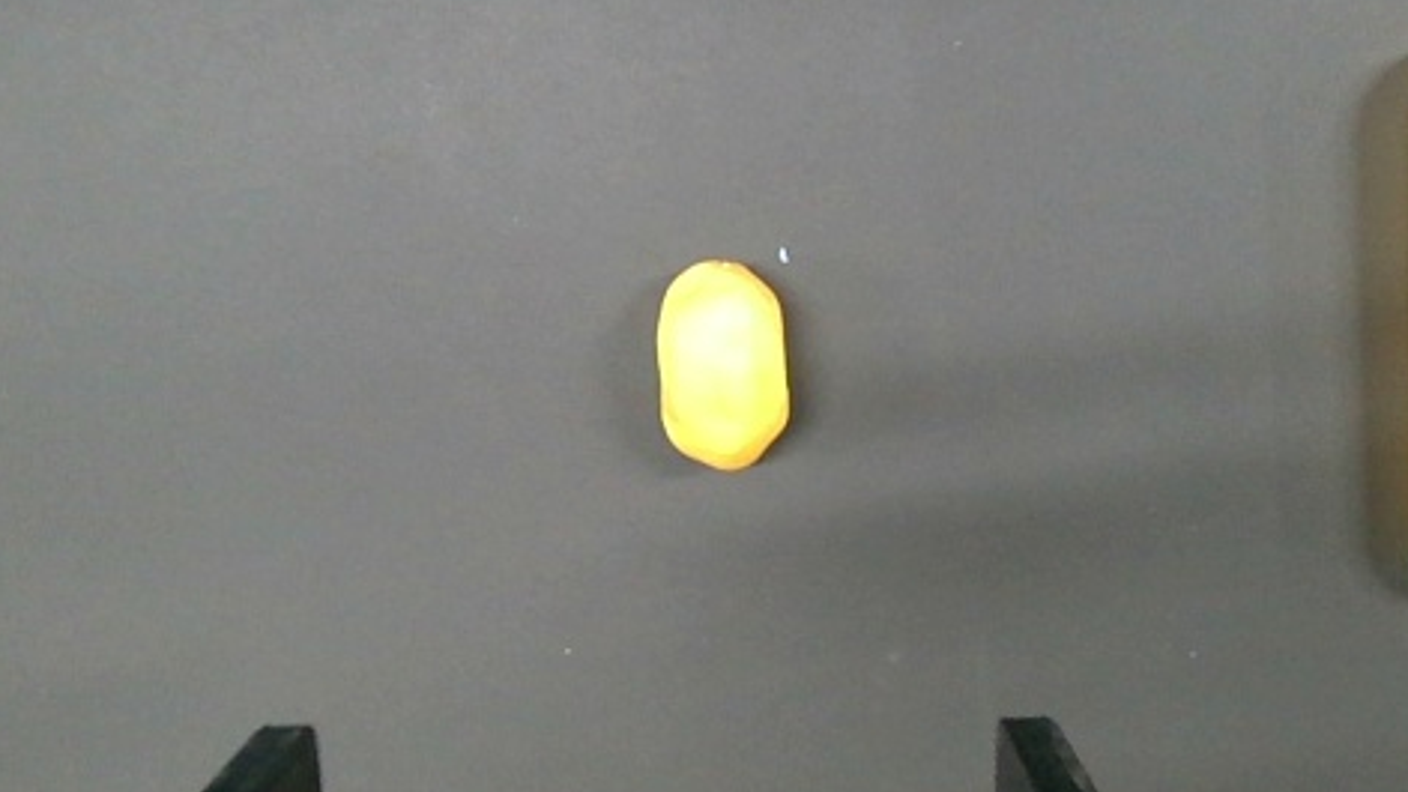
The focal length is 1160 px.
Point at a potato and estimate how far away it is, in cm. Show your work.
Pixel: (724, 366)
Opposite edges: (717, 260), (729, 469)
Size in pixels = √((729 - 717)² + (469 - 260)²) = 209 px
True size ≈ 9.0 cm
Distance from the camera = focal length · true size / size in pixels = 1160 · 9.0 / 209 = 50.0 cm
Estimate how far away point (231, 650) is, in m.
0.563
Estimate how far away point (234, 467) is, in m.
0.546
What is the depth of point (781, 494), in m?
0.552
